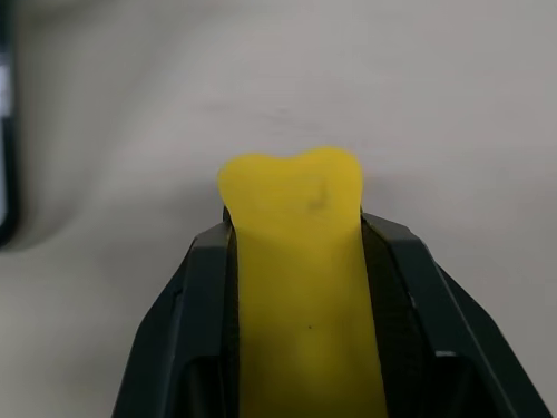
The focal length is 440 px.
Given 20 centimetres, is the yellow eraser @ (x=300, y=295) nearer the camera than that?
Yes
